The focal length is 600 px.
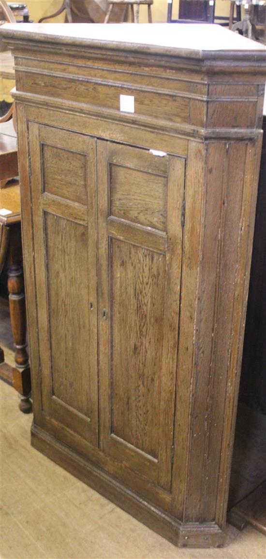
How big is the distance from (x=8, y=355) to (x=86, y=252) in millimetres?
1301

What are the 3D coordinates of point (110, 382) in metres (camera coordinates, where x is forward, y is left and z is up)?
(1.96, 0.07, -0.34)

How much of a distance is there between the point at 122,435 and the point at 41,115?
3.45 feet

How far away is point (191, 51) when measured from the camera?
4.33 feet

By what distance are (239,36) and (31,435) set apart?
162cm

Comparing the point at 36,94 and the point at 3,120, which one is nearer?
the point at 36,94

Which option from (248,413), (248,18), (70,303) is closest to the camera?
(70,303)

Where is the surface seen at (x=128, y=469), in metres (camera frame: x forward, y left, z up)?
(2.00, 0.01, -0.63)

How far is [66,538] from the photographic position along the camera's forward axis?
1967 mm

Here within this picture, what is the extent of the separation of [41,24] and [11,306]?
1.06 meters

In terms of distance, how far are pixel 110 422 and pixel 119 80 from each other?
1.09m

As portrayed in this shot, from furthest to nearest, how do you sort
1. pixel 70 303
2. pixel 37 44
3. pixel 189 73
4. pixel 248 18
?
pixel 248 18
pixel 70 303
pixel 37 44
pixel 189 73

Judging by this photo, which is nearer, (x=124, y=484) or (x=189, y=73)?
(x=189, y=73)

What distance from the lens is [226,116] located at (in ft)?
4.62

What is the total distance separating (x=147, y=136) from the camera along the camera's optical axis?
1.55 m

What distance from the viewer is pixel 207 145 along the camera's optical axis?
1432mm

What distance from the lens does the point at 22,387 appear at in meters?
2.54

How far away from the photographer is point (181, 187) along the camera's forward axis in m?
1.51

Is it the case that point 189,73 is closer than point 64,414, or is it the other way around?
point 189,73

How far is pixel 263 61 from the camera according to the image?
1343mm

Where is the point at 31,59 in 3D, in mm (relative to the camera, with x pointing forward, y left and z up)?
(1775, 299, 646)

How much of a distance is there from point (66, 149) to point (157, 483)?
1078 mm

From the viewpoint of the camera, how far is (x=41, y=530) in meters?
2.00
